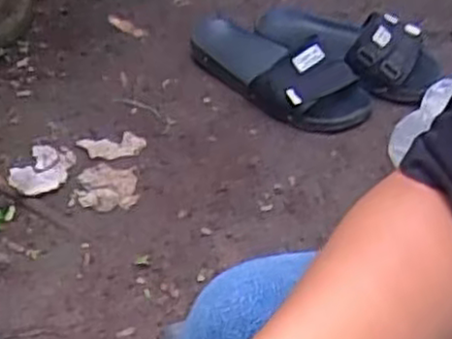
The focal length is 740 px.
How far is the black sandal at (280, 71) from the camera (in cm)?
96.9
